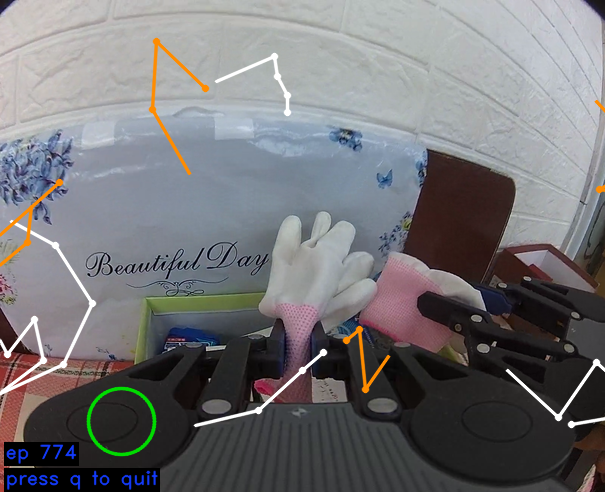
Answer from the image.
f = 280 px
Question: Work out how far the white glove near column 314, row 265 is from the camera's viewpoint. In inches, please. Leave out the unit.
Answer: 6.2

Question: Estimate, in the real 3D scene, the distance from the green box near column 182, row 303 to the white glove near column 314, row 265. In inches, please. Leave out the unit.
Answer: 6.3

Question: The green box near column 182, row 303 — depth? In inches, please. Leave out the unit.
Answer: 9.9

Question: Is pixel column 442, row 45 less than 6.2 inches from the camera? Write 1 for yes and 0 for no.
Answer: 0

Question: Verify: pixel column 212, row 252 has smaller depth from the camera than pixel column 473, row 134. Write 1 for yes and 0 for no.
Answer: 1

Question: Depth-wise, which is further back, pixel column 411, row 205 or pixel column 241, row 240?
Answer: pixel column 411, row 205

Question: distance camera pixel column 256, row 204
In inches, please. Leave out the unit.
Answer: 8.9

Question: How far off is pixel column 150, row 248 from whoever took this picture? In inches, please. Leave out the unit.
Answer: 8.5

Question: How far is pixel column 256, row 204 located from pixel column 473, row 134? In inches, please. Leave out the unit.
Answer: 11.1

